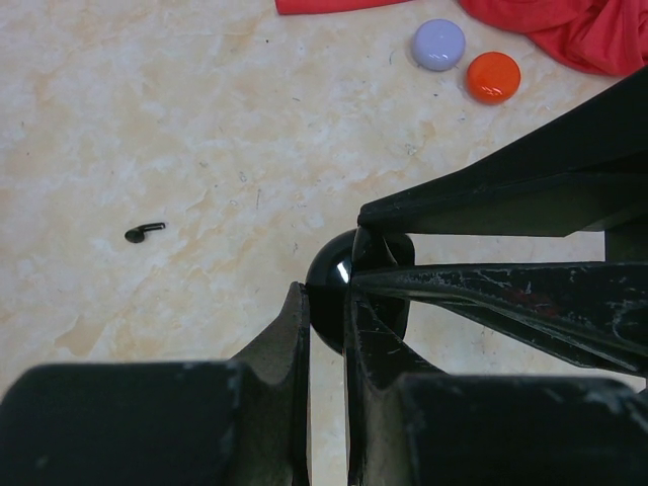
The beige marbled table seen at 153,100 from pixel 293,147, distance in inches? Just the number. 5.6
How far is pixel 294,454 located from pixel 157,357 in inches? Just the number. 11.2
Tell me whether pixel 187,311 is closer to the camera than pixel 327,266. no
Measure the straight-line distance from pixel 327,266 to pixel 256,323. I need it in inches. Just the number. 8.0
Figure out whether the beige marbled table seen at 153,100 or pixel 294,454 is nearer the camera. pixel 294,454
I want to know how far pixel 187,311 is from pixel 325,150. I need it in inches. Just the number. 7.2
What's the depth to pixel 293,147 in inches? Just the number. 14.2
